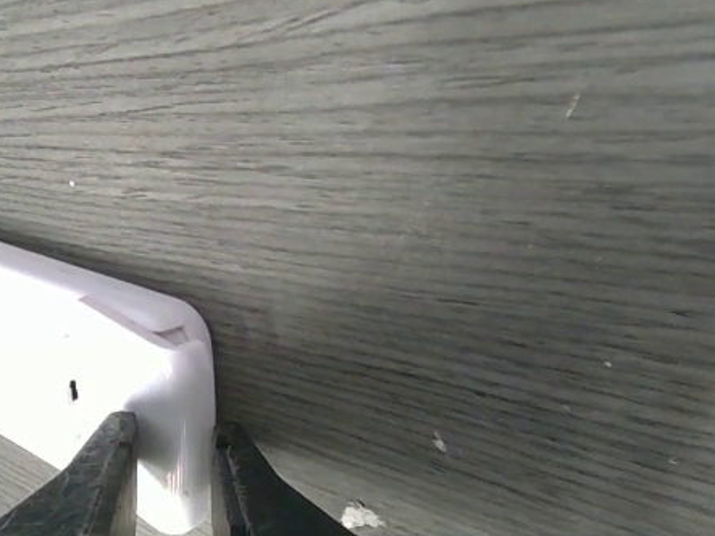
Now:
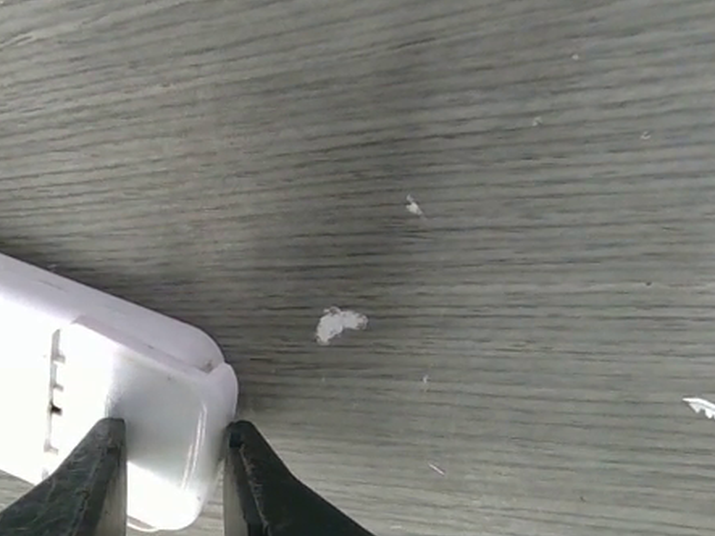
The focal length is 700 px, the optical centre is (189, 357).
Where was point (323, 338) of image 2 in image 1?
[342, 525]
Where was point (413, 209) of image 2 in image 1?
[435, 445]
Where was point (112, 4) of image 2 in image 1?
[210, 190]
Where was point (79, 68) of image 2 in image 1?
[179, 232]
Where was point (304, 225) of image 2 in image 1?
[338, 422]
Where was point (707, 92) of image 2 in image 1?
out of view
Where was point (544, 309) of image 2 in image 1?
out of view
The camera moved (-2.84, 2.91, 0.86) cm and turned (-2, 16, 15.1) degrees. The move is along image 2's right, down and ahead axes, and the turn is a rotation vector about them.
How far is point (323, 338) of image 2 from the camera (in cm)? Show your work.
In image 1: (342, 525)
Lens distortion: small
With the camera's turn undone = (342, 525) rotated by (2, -16, -15.1) degrees = (180, 476)
Parallax in x = 180 - 323 = -143 px
Pixels from centre = 180 - 189 = -9 px
Depth = (focal length · move right - pixels from centre · move ahead) / parallax = (700 · (-2.84) - (-9) · 0.86) / (-143) = (-1988 - (-7.74)) / (-143) = -1980.26 / (-143) = 13.8 cm
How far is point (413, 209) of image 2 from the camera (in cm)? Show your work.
In image 1: (435, 445)
Lens distortion: small
With the camera's turn undone = (435, 445) rotated by (2, -16, -15.1) degrees = (242, 378)
Parallax in x = 242 - 413 = -171 px
Pixels from centre = 242 - 189 = 53 px
Depth = (focal length · move right - pixels from centre · move ahead) / parallax = (700 · (-2.84) - 53 · 0.86) / (-171) = (-1988 - 45.58) / (-171) = -2033.58 / (-171) = 11.9 cm
